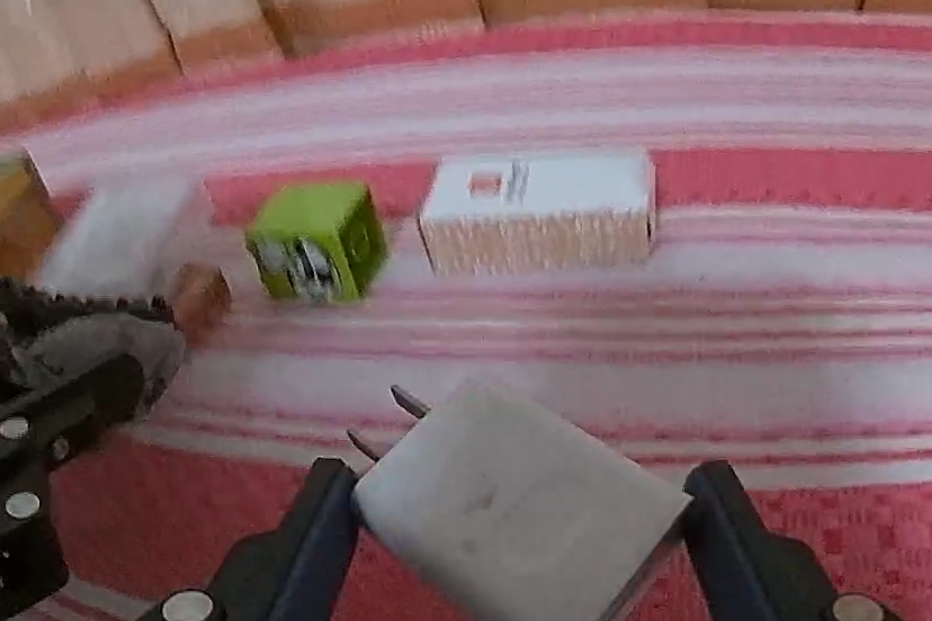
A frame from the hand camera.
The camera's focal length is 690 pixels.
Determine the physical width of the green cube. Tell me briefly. 5.2 centimeters, roughly.
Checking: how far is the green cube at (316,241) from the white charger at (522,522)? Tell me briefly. My estimate is 15.0 centimeters.
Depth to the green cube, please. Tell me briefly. It's about 22.7 centimeters away.
